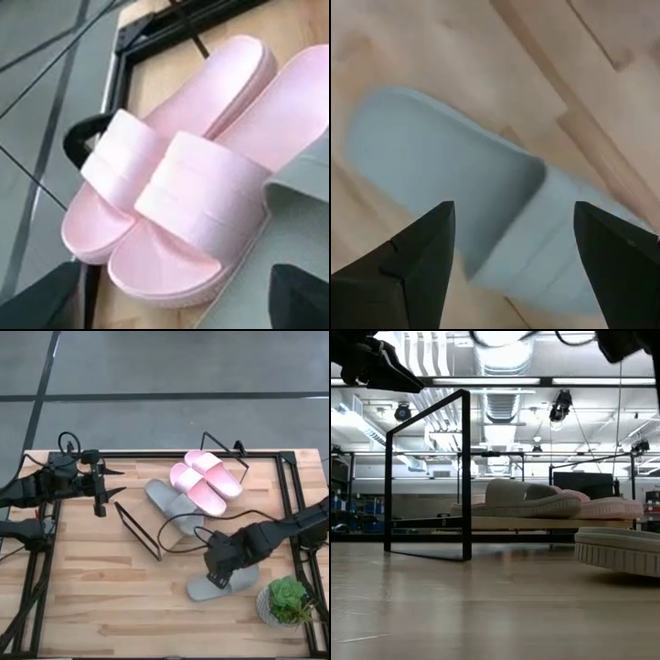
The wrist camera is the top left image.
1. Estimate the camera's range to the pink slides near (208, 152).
About 388 mm.
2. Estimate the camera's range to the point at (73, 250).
About 468 mm.
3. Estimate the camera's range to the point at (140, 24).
About 798 mm.
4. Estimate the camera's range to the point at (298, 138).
About 415 mm.
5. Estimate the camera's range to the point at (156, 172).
About 411 mm.
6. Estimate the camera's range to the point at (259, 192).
About 370 mm.
